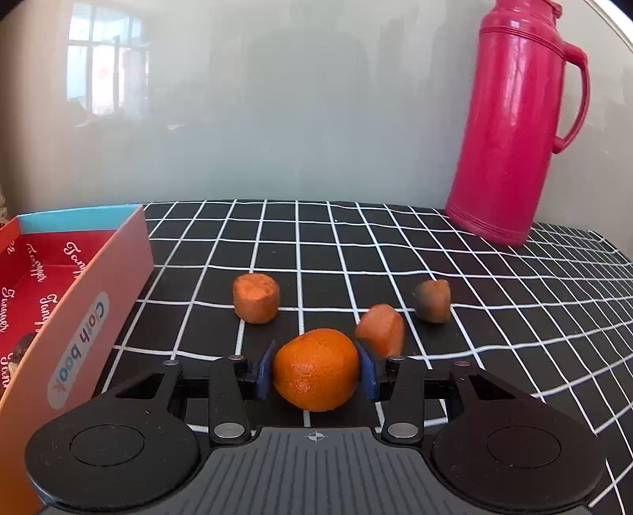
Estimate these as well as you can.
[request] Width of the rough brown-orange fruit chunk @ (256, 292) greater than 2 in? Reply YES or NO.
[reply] NO
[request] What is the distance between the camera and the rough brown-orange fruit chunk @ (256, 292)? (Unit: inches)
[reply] Its depth is about 7.2 in.
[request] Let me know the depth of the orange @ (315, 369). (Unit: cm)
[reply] Approximately 11.4 cm.
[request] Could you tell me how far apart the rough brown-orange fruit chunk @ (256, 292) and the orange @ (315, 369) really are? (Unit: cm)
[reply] Roughly 8.1 cm.
